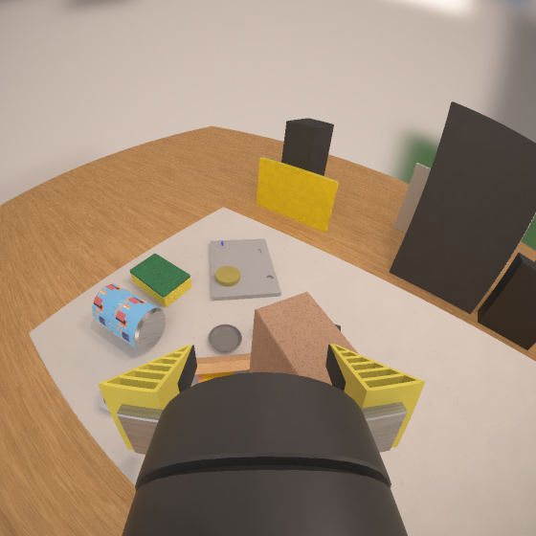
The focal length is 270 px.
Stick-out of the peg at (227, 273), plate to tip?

~1.0cm

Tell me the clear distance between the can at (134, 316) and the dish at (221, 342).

~7.3cm

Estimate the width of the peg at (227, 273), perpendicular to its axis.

~4.8cm

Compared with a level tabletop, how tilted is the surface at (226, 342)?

~0 degrees

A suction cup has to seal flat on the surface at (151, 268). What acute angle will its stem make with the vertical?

~0 degrees

